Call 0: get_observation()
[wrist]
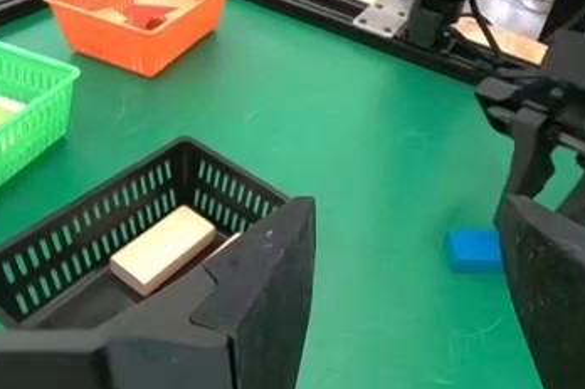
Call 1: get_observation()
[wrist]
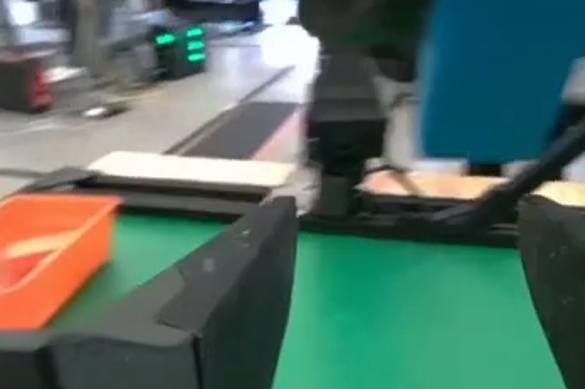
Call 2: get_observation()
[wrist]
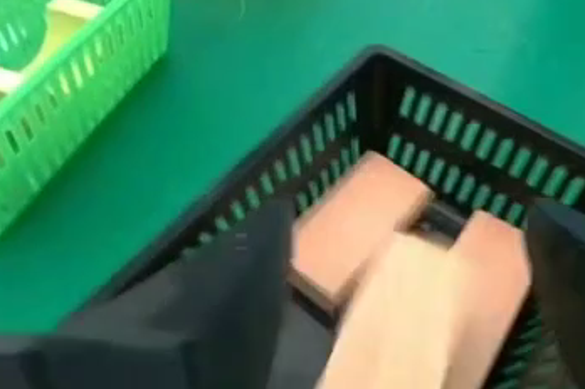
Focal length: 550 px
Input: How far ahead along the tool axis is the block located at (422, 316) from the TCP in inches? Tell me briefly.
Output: 1.1 inches forward.
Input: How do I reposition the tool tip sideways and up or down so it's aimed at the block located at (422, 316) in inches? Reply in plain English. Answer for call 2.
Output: 0.3 inches to the right and 1.7 inches down to line up with the block located at (422, 316).
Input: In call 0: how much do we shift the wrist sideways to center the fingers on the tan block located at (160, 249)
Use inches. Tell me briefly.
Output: 5.2 inches to the left or so.
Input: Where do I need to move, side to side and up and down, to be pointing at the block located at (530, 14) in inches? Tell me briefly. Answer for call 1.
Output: Approximately 0.9 inches to the right and 1.6 inches up.
